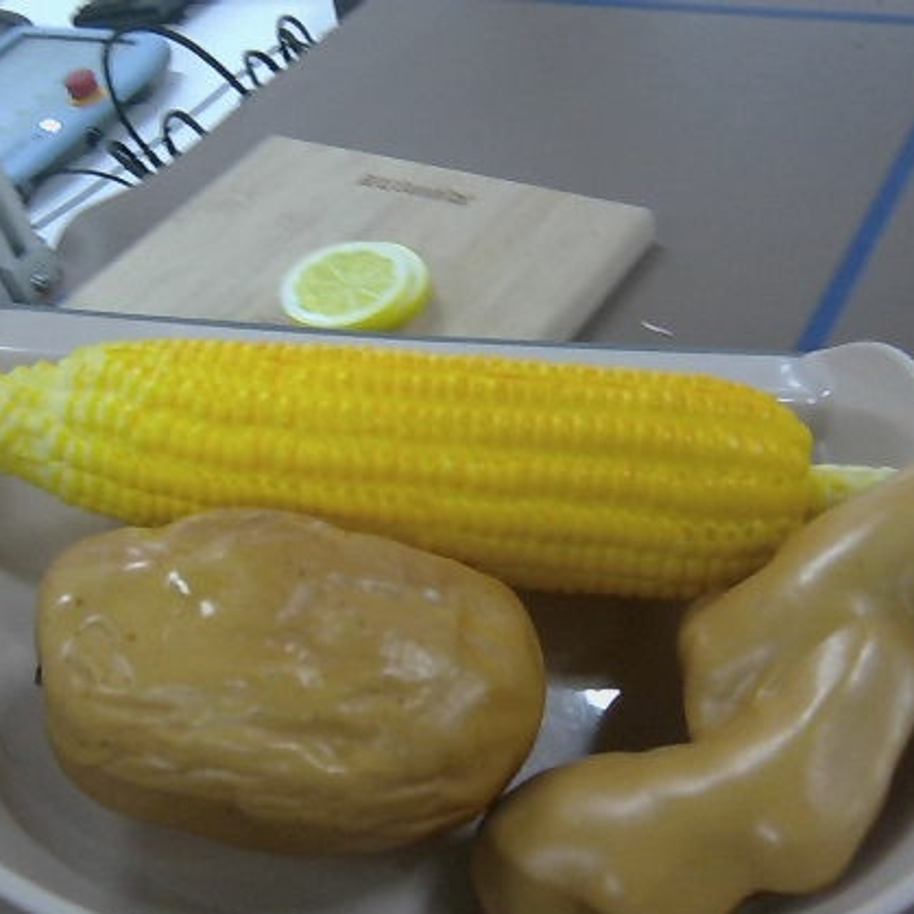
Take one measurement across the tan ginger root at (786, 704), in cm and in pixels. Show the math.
Physical span ≈ 4.2 cm
Opposite edges: (694, 610), (882, 801)
Apparent span = √((882 − 694)² + (801 − 610)²) = 268 px
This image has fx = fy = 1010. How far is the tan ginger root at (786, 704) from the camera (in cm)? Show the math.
Depth = focal length × physical span ÷ apparent span = 1010 × 4.2 ÷ 268 = 15.8 cm
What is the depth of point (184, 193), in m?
0.587
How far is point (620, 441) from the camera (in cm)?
18.2
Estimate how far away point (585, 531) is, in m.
0.184
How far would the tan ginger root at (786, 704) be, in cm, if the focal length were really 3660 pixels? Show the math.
Depth = focal length × physical span ÷ apparent span = 3660 × 4.2 ÷ 268 = 57.4 cm
